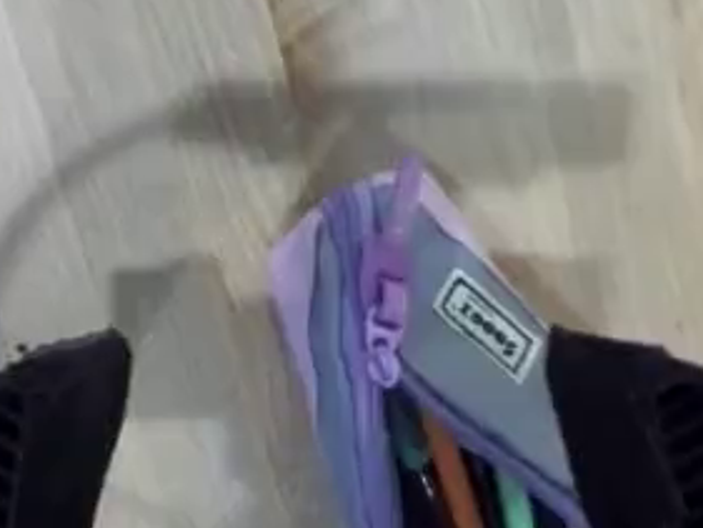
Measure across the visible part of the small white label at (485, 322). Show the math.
True size: about 3.9 cm
Endpoints: (443, 286), (531, 361)
Size in the image = sqrt((531 - 443)^2 + (361 - 286)^2) = 116 px
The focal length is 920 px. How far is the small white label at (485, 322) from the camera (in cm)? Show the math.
Distance from the camera = focal length * true size / size in the image = 920 * 3.9 / 116 = 30.9 cm
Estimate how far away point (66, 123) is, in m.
0.338
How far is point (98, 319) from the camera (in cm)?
35.1
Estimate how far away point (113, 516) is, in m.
0.366
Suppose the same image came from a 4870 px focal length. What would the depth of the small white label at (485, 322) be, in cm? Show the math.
Distance from the camera = focal length * true size / size in the image = 4870 * 3.9 / 116 = 163.7 cm
